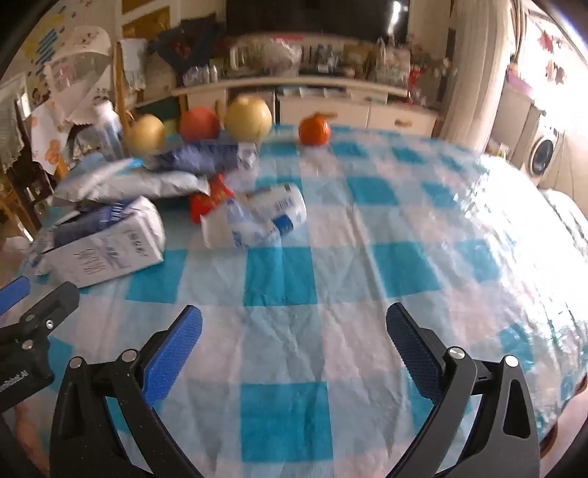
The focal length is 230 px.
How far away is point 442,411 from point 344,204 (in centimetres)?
21.5

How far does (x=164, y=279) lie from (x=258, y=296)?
84mm

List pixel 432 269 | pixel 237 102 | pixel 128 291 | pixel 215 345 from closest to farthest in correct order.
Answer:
pixel 215 345 < pixel 128 291 < pixel 432 269 < pixel 237 102

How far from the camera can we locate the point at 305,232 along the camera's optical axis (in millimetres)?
207

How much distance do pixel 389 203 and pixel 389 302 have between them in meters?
0.13

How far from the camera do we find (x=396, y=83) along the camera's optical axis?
1056 millimetres

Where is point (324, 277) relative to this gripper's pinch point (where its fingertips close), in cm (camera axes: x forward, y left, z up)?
(4.6, -2.1, 1.0)

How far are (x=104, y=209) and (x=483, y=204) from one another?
0.47 meters

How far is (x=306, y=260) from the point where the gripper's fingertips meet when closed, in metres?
0.06

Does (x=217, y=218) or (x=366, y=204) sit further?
(x=366, y=204)

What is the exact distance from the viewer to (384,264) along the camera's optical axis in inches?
7.23

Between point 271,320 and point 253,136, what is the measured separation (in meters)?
0.29

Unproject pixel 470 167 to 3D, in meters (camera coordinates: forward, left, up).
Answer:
(0.346, -0.364, 0.158)

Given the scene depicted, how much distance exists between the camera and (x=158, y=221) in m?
0.17

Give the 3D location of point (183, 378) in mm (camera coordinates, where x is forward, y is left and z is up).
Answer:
(116, 74, -89)

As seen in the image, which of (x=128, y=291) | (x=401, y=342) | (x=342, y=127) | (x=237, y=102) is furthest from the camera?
(x=342, y=127)

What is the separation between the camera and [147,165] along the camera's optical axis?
20.5cm

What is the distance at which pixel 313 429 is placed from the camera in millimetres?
100

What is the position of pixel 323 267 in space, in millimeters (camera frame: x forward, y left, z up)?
(181, -22, -19)

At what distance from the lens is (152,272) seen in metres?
0.17

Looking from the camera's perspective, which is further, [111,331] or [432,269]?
[432,269]

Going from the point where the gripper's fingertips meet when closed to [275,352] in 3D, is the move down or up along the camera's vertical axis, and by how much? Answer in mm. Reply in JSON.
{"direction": "down", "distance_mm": 34}

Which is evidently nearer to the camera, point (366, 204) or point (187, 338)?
point (187, 338)

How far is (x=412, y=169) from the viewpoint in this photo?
0.30 meters

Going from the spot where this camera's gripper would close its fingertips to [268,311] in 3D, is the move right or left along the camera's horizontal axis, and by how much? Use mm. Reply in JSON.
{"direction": "left", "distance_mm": 20}

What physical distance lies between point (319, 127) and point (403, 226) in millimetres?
199

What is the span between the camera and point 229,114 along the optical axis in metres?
0.31
